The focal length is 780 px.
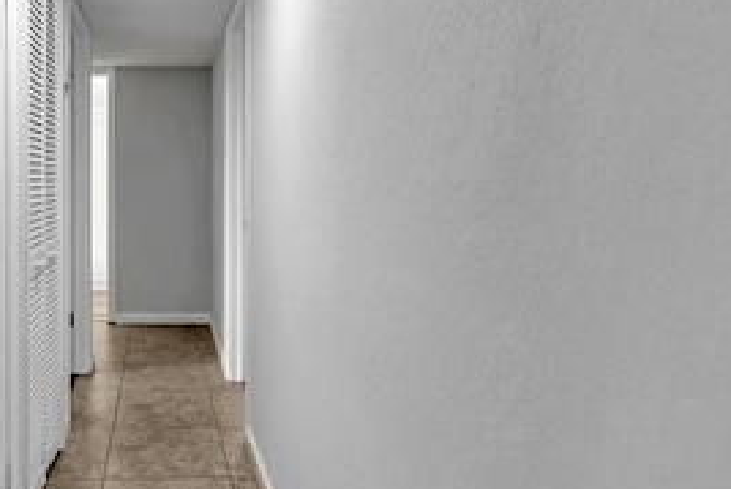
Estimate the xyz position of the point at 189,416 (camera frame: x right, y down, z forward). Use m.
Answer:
(-0.94, 0.91, 4.09)

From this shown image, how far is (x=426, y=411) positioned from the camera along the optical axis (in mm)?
1290

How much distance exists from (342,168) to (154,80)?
199 inches

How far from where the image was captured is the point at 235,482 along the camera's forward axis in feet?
10.6

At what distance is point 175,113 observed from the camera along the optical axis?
21.4 ft

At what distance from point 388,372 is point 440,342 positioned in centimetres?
29

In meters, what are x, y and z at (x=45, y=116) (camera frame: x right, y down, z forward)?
(-1.30, -0.52, 2.96)

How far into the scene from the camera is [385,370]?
151cm

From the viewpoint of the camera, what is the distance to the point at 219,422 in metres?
4.04

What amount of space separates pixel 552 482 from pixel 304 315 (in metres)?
1.49

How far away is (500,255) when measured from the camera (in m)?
1.02

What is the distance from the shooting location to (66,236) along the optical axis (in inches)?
155

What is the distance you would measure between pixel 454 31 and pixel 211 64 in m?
5.57

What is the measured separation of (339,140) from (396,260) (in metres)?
0.53

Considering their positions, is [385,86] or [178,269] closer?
[385,86]

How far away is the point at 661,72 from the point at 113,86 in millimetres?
6225

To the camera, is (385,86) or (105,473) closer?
(385,86)

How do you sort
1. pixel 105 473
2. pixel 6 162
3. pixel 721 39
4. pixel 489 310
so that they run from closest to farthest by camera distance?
1. pixel 721 39
2. pixel 489 310
3. pixel 6 162
4. pixel 105 473

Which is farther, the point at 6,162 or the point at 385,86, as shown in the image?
the point at 6,162

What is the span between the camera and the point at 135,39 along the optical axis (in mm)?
5091

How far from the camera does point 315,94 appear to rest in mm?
2174

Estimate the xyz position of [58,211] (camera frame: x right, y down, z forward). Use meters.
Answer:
(-1.46, -0.15, 3.50)

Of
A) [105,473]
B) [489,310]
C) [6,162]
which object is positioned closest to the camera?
[489,310]
